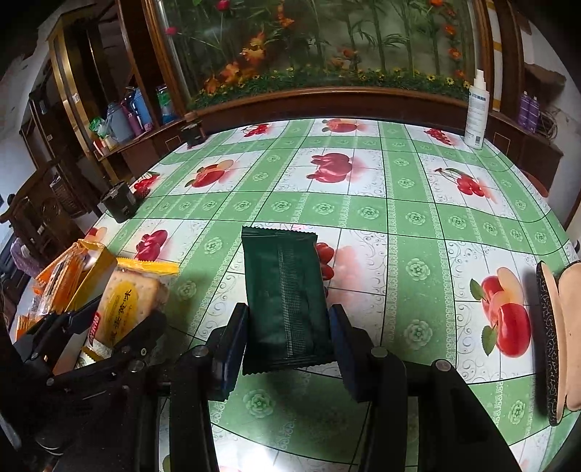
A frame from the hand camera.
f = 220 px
Prompt: If the image were mistakenly rotated a full 360 degrees, which side of centre would the orange soda-cracker pack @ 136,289 land on, right or left?
Response: left

Prompt: Between the dark green packet @ 289,332 and the orange soda-cracker pack, which would max() with key set to pixel x return, the orange soda-cracker pack or the dark green packet @ 289,332?
Response: the dark green packet

